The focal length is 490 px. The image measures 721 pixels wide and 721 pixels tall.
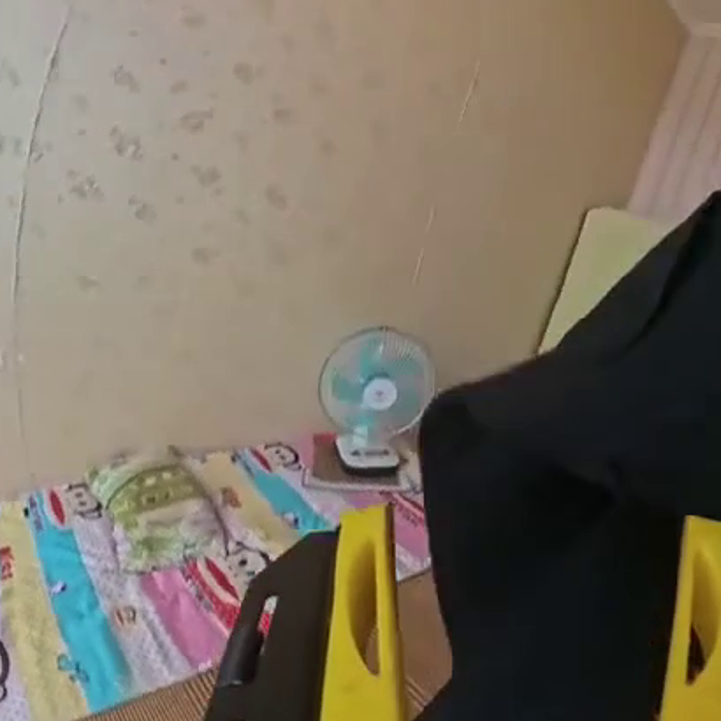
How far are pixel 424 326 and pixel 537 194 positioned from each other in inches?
29.97

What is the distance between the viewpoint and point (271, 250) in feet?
4.96

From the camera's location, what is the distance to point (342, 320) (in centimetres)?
172.5

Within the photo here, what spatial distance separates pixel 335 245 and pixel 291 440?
0.65 metres

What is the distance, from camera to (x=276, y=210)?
1481mm

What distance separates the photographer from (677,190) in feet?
7.21

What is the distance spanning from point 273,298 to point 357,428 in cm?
47.4

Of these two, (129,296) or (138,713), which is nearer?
(138,713)

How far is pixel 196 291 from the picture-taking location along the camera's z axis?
1.42 m

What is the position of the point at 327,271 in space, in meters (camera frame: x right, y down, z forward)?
(-0.110, -0.280, 1.638)

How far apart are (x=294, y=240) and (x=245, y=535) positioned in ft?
2.77

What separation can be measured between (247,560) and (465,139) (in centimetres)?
152.1

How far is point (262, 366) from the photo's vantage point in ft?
5.29

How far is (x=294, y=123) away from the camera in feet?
4.66

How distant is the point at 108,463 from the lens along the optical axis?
136.8 cm

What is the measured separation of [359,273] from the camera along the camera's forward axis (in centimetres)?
170.2

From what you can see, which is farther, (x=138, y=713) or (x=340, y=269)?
(x=340, y=269)

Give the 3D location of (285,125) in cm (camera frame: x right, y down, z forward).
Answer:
(-24.7, -66.3, 140.8)

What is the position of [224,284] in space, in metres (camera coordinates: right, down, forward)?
(-0.392, -0.225, 1.463)

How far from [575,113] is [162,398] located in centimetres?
193.3
